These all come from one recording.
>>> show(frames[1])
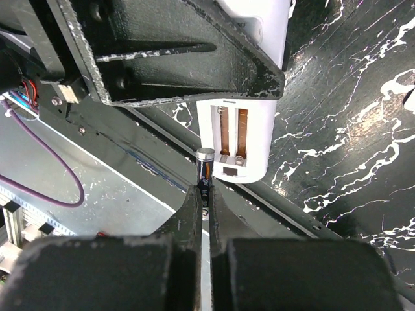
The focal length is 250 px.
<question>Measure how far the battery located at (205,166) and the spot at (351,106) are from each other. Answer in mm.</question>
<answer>194</answer>
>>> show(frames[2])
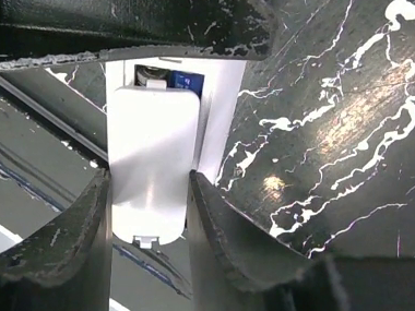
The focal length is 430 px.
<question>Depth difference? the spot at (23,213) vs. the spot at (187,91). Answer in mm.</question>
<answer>242</answer>
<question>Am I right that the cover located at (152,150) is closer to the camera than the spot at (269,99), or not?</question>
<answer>yes</answer>
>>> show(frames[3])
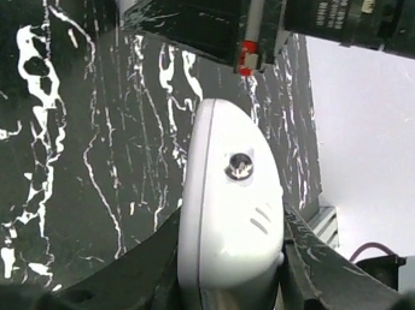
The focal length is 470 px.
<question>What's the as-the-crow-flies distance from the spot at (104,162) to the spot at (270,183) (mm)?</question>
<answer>216</answer>
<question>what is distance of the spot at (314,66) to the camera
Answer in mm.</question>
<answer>801</answer>
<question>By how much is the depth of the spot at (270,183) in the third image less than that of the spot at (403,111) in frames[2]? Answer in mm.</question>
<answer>199</answer>
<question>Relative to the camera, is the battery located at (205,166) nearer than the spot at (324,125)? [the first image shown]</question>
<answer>yes</answer>
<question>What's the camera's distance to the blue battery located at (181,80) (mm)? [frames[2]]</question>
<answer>129</answer>
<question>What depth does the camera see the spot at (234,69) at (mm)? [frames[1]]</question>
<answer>108</answer>
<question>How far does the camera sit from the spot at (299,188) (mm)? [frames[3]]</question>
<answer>661</answer>
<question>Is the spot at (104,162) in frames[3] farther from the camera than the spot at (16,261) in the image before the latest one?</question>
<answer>yes</answer>
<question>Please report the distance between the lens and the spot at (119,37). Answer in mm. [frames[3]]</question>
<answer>318</answer>
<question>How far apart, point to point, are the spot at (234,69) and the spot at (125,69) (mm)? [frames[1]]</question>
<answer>51</answer>
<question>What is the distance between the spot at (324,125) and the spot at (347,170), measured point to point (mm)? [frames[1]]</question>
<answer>66</answer>
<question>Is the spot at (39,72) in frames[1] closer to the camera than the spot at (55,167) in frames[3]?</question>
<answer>no</answer>
